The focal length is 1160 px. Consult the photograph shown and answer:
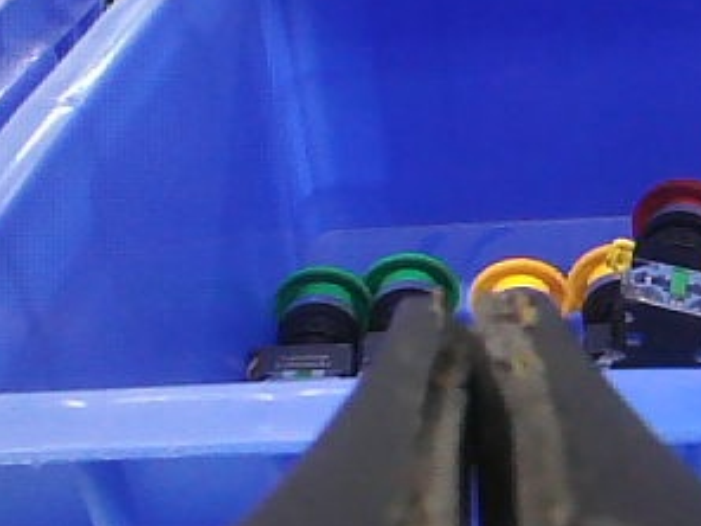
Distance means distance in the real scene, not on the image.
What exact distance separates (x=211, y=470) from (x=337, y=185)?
1.060 feet

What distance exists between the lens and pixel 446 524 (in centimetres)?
7.8

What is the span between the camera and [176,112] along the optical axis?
0.355 meters

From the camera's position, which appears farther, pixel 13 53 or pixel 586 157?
pixel 586 157

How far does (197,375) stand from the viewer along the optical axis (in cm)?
36.5

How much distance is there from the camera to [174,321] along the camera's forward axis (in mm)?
346

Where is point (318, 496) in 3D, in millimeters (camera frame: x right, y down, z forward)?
(-2, 15, 79)

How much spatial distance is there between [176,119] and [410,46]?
0.472 feet

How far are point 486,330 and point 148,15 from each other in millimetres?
255

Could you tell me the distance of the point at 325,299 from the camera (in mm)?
426

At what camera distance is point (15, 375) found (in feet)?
0.829

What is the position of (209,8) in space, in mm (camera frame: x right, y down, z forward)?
(-47, -85, 390)

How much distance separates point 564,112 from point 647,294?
0.128 m

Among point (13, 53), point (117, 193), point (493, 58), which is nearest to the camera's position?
point (117, 193)

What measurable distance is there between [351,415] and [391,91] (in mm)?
399

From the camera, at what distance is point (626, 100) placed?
0.468m

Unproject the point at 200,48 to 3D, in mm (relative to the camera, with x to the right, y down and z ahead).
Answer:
(-49, -69, 380)

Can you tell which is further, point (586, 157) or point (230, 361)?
point (586, 157)

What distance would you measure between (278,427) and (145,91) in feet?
0.557

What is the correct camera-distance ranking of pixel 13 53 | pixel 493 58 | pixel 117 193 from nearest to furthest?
1. pixel 117 193
2. pixel 13 53
3. pixel 493 58

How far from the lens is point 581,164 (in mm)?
487

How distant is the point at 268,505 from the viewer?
7.9cm
